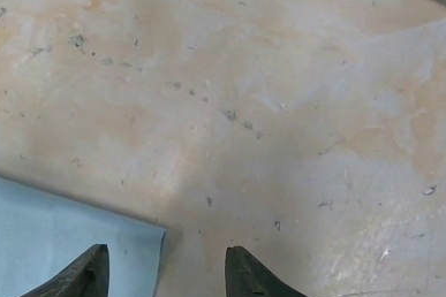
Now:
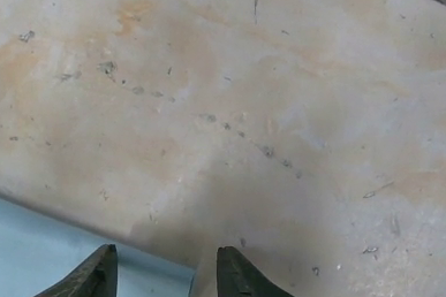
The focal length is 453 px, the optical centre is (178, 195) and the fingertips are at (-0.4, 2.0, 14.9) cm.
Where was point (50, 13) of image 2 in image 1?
out of view
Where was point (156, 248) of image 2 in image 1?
[128, 210]
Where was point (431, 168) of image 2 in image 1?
[378, 124]
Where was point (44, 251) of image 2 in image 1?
[21, 219]
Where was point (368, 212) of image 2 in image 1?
[323, 167]
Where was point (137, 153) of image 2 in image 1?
[108, 121]
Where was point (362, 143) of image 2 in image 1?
[315, 103]
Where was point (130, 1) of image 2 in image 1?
out of view
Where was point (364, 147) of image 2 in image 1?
[318, 108]
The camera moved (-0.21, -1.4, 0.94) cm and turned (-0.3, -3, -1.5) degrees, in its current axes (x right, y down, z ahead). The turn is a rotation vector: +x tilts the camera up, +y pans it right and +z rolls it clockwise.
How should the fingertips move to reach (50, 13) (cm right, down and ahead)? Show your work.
In image 1: out of view, so can't triangulate
Depth: about 16.0 cm
Right of the camera = (x - centre x) * depth / focal length = (50 - 178) * 16.0 / 453 = -4.5 cm
Down from the camera = (y - centre y) * depth / focal length = (13 - 195) * 16.0 / 453 = -6.4 cm
From the fingertips = (right, down, depth) - fingertips = (-4.5, -6.4, 16.0) - (-0.4, 2.0, 14.9) = (-4.1, -8.4, 1.1) cm
If I closed now, would that point be between the fingertips? no
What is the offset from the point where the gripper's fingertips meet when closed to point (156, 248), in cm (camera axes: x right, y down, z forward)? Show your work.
In image 1: (128, 210)
Lens distortion: small
Corrected for the turn = (128, 210) rotated by (0.3, 3, 1.5) degrees = (152, 207)
Parallax in y = 207 - 248 = -41 px
Pixels from centre = 207 - 195 = 12 px
Depth = (focal length * move down - pixels from centre * move ahead) / parallax = (453 * (-1.4) - 12 * 0.94) / (-41) = (-634.2 - 11.28) / (-41) = -645.48 / (-41) = 15.7 cm
Right of the camera = (x - centre x) * depth / focal length = (156 - 178) * 15.7 / 453 = -0.8 cm
Down from the camera = (y - centre y) * depth / focal length = (248 - 195) * 15.7 / 453 = 1.8 cm
From the fingertips = (right, down, depth) - fingertips = (-0.8, 1.8, 15.7) - (-0.4, 2.0, 14.9) = (-0.4, -0.2, 0.8) cm
If I closed now, would that point be between the fingertips? maybe
